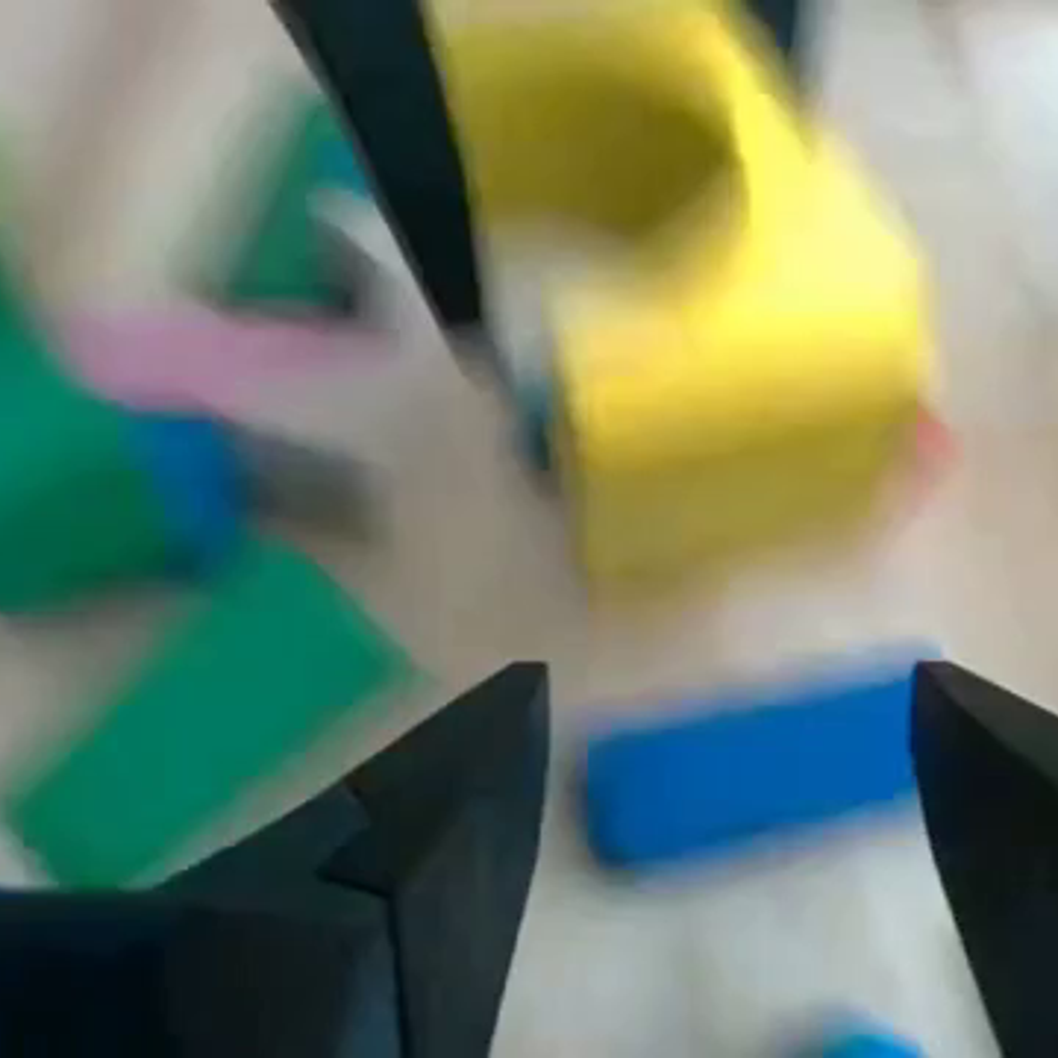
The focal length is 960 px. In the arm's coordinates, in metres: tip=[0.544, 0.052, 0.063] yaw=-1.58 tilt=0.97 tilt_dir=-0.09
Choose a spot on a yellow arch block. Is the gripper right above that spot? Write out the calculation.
Yellow arch block: pixel (742, 354)
Spot straight below the gripper: (735, 691)
Offset right in the image ~ -0.008 m
Offset up in the image ~ 0.003 m
Image right, in the arm's axes = (cos(yaw), sin(yaw)) = (cos(-1.58), sin(-1.58)) = (-0.009, -1.000)
Image up, in the arm's axes = (-sin(yaw), cos(yaw)) = (1.000, -0.009)
Move = offset right * image right + offset up * image up = -0.008 * (-0.009, -1.000) + 0.003 * (1.000, -0.009) = (0.003, 0.008) m
Goal = tip + move = (0.544, 0.052) + (0.003, 0.008) = (0.547, 0.060) m
Distance to move = sqrt(0.003**2 + 0.008**2) = 0.009 m
Lined up (within 0.02 m)? 0.009 < 0.02, so yes
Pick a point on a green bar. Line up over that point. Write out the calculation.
Green bar: pixel (277, 656)
Spot straight below the gripper: (735, 691)
Offset right in the image ~ -0.064 m
Offset up in the image ~ 0.022 m
Image right, in the arm's axes = (cos(yaw), sin(yaw)) = (cos(-1.58), sin(-1.58)) = (-0.009, -1.000)
Image up, in the arm's axes = (-sin(yaw), cos(yaw)) = (1.000, -0.009)
Move = offset right * image right + offset up * image up = -0.064 * (-0.009, -1.000) + 0.022 * (1.000, -0.009) = (0.023, 0.064) m
Goal = tip + move = (0.544, 0.052) + (0.023, 0.064) = (0.567, 0.116) m
Distance to move = sqrt(0.023**2 + 0.064**2) = 0.068 m
Already lined up (within 0.02 m)? 0.068 >= 0.02, so no
